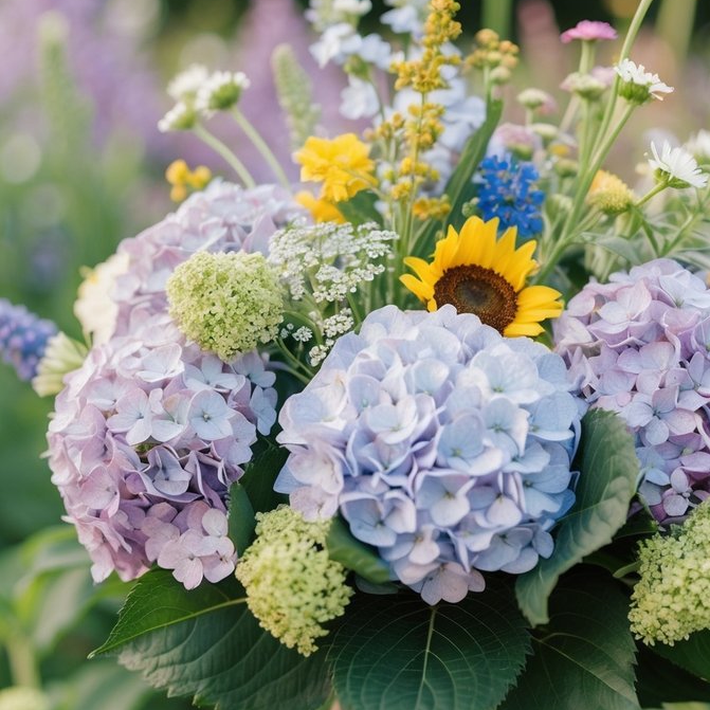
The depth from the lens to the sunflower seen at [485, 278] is 1060 mm.
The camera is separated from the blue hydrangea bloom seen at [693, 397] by 994 mm.
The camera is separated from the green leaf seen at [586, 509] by 979 mm.
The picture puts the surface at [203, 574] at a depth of 1027 mm.
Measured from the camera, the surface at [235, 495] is 1001 mm away.
